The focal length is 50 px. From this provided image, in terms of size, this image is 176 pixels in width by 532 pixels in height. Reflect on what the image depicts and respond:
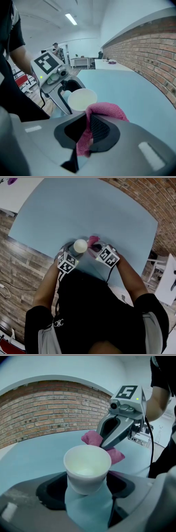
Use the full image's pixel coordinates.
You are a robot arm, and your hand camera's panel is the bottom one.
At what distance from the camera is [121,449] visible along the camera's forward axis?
295mm

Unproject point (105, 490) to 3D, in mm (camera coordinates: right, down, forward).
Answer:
(46, 117, 100)

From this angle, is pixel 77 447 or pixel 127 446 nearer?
pixel 77 447

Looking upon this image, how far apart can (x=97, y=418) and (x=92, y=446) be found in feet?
2.73

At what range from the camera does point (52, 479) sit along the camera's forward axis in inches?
2.41

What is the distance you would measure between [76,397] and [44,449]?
2.254ft

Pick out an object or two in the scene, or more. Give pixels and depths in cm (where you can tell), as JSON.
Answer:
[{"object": "mug", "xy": [86, 469], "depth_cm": 11.4}, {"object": "cloth", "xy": [116, 455]}]

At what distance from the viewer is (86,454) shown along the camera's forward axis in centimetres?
11.4

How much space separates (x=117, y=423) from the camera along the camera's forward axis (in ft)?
0.35

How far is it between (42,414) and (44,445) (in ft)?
1.33

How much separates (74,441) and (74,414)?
43.8 cm

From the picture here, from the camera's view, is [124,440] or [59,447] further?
[124,440]

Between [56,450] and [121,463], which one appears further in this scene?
[56,450]

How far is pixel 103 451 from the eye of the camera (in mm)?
109

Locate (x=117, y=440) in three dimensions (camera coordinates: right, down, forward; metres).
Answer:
(0.064, -0.008, 0.105)

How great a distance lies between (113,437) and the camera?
102 mm

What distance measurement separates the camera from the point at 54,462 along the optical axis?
18.1 centimetres

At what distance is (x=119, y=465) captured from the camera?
0.583 ft
